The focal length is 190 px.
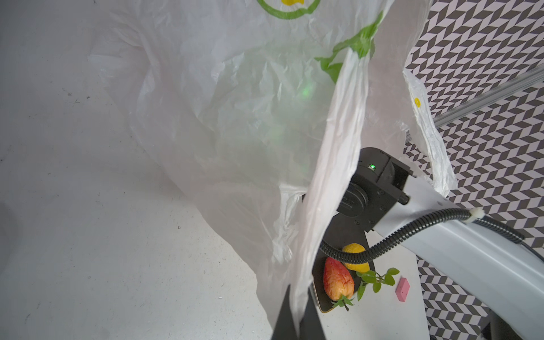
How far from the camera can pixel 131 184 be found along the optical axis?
0.798 ft

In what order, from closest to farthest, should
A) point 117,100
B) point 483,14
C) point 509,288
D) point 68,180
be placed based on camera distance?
point 509,288 → point 68,180 → point 117,100 → point 483,14

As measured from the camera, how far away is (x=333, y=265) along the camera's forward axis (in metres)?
0.379

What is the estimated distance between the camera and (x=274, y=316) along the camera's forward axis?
0.135 metres

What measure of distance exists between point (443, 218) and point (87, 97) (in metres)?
0.409

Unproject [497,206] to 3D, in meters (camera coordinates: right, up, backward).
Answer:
(0.666, -0.068, -0.609)

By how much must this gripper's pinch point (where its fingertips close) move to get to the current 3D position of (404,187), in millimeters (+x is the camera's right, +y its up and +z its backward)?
(115, 47, -94)

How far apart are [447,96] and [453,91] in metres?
0.022

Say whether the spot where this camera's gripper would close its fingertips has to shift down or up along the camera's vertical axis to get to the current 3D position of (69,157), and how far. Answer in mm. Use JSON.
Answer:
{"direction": "up", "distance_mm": 79}

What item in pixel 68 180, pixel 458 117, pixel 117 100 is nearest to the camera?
pixel 68 180

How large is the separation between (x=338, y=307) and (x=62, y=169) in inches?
18.73

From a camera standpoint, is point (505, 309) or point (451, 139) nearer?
point (505, 309)

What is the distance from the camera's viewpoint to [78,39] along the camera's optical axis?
24.9 cm

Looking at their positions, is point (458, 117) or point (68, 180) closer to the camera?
point (68, 180)

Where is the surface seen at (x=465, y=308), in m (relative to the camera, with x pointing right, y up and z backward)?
(0.579, -0.385, -0.625)

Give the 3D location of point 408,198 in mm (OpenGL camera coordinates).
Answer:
(111, -13, -177)

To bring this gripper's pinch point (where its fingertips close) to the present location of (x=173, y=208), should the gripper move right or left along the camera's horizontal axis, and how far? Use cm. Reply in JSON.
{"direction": "left", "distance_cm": 16.0}

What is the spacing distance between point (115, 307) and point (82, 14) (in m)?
0.352

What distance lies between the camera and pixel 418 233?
0.171 meters

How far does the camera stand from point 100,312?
200 millimetres

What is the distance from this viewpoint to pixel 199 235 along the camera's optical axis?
27.7 cm

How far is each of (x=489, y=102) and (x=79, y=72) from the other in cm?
105.4

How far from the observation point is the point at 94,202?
0.718 ft

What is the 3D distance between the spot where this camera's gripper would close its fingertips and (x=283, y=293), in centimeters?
0.8

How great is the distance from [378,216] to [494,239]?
0.088 metres

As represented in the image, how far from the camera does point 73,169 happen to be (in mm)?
216

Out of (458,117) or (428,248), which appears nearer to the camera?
(428,248)
